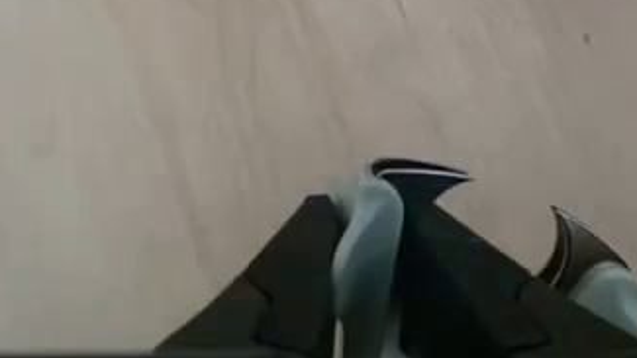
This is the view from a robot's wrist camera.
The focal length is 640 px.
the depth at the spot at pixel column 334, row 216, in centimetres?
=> 9.8 cm
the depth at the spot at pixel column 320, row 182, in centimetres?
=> 15.4 cm
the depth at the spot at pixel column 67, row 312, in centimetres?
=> 16.0 cm
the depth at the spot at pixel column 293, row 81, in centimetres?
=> 15.4 cm
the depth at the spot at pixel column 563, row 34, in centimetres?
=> 14.7 cm
